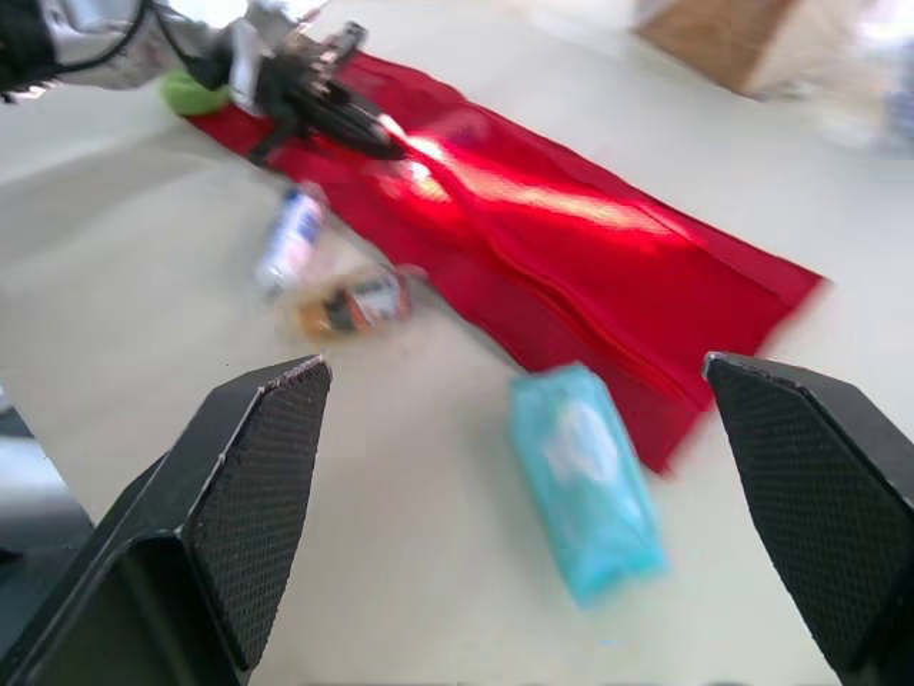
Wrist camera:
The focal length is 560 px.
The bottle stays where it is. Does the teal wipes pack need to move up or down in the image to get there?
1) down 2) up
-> 2) up
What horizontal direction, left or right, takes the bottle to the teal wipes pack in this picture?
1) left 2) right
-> 2) right
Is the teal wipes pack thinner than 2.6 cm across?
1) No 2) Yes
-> 1) No
